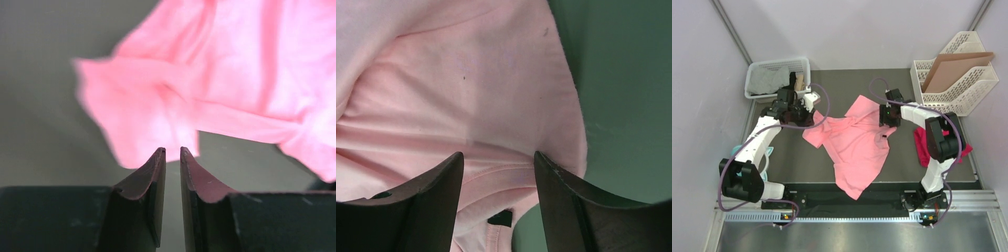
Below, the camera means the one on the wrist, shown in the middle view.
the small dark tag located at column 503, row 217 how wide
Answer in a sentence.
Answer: The small dark tag located at column 503, row 217 is approximately 0.016 meters in width.
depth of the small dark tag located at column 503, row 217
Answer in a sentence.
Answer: The distance from the camera to the small dark tag located at column 503, row 217 is 0.173 meters.
